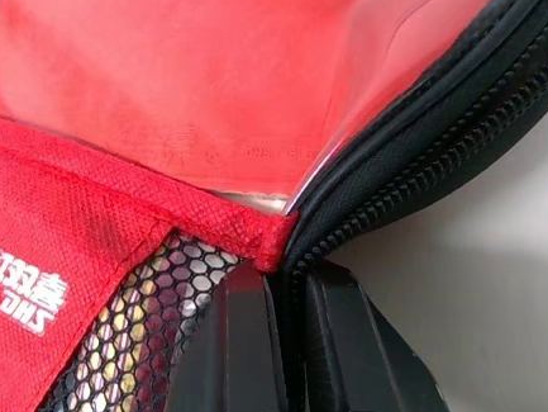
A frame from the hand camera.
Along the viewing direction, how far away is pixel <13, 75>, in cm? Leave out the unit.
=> 15.1
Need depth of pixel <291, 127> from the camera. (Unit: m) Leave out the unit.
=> 0.106
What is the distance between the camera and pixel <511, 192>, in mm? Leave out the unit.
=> 100
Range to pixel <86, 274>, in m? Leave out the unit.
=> 0.113
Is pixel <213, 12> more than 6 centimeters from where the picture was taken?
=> Yep
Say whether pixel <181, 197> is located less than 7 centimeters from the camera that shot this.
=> Nope
